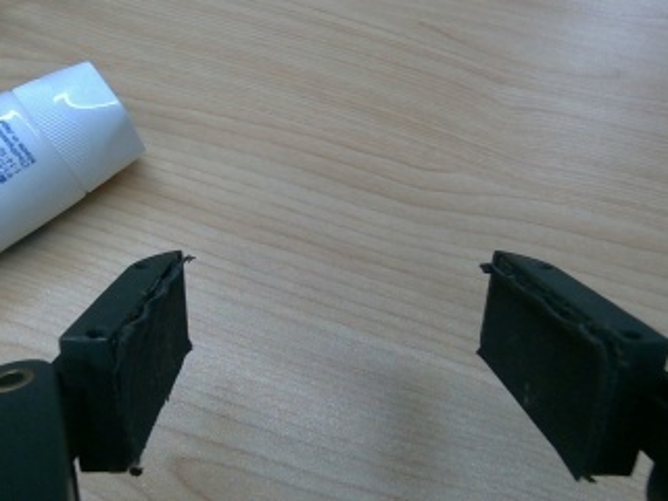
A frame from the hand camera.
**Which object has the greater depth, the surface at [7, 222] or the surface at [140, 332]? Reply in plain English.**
I think the surface at [7, 222].

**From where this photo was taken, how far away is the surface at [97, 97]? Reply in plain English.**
That's 13 cm.

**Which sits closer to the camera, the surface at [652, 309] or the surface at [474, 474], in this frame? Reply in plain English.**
I'd say the surface at [474, 474].

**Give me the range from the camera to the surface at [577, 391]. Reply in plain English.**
Around 7 cm.

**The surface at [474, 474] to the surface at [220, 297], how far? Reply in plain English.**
Around 9 cm.

